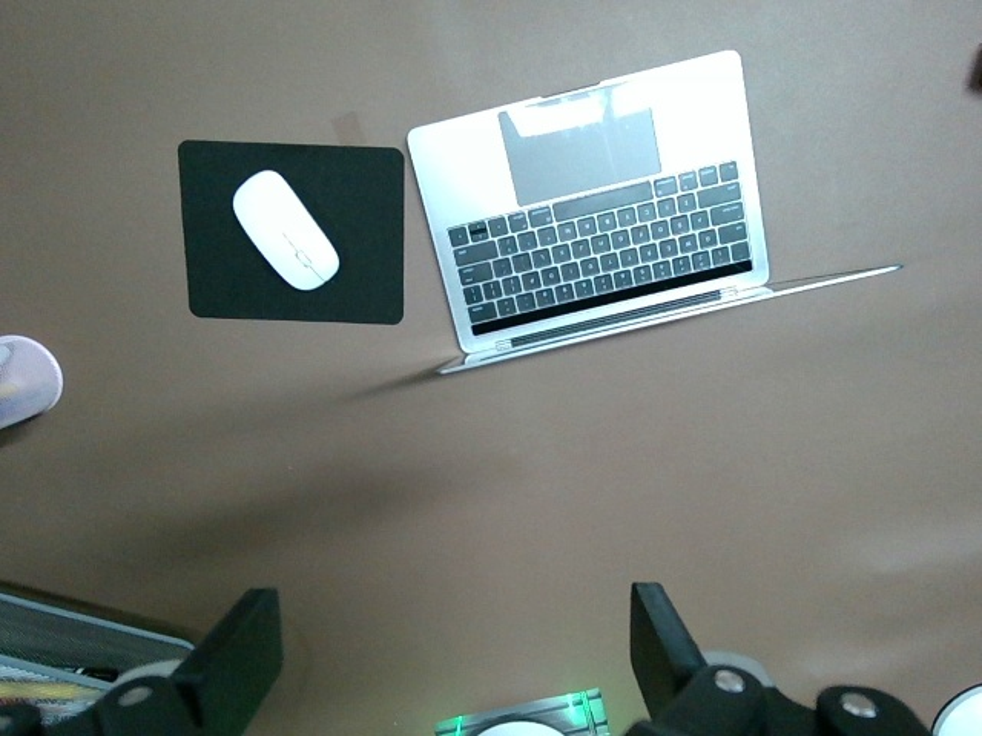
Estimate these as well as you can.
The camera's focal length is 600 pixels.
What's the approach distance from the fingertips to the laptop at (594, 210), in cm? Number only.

40.0

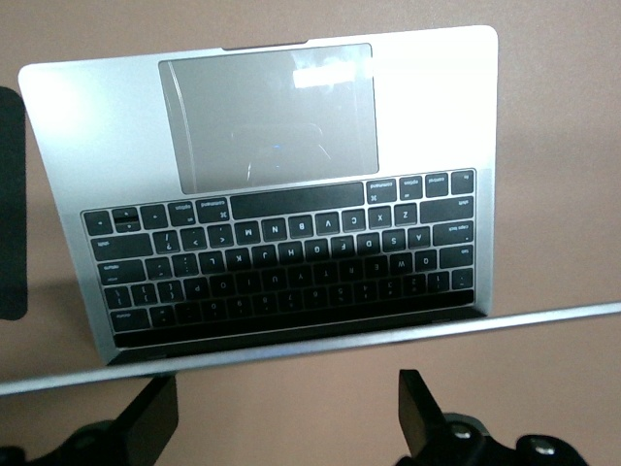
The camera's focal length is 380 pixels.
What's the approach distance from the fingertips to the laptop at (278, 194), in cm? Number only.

10.3

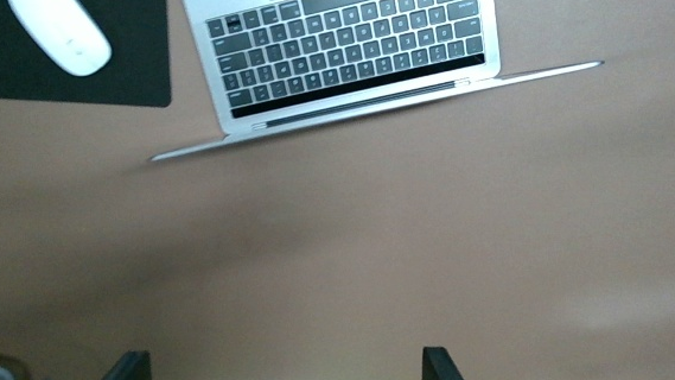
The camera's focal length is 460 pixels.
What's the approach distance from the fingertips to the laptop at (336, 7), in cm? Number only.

31.5

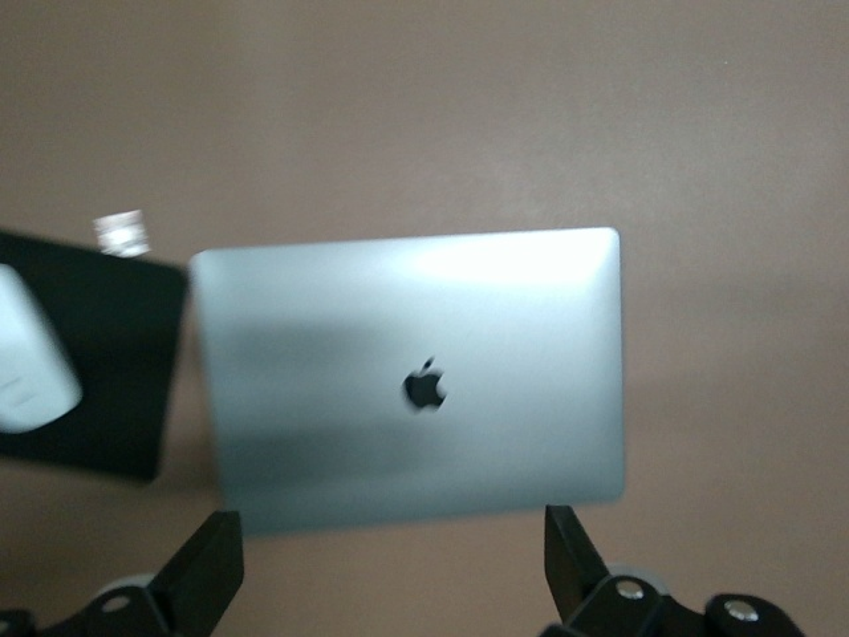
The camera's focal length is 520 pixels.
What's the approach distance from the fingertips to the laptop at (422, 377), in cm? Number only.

21.4

